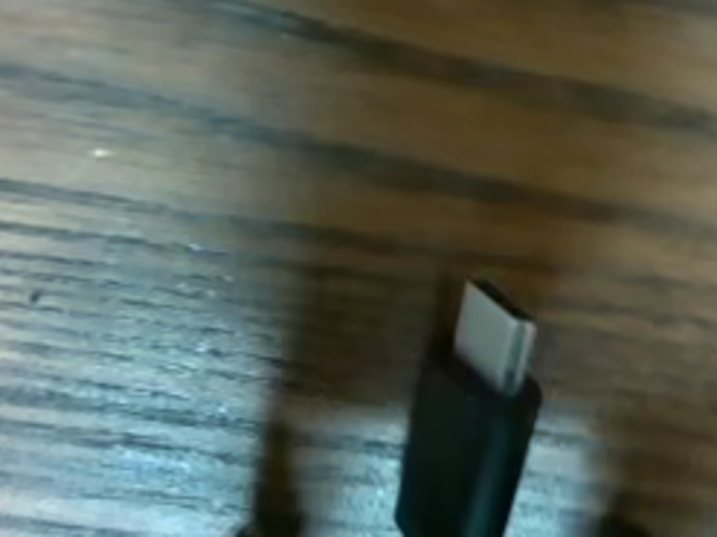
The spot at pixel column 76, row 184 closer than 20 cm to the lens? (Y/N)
Y.
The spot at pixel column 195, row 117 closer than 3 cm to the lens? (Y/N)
N.
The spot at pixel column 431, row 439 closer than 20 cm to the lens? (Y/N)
Y.
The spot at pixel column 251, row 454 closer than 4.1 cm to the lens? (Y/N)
N.
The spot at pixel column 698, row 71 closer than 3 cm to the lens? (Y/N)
N.
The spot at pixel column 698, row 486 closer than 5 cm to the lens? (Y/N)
N.
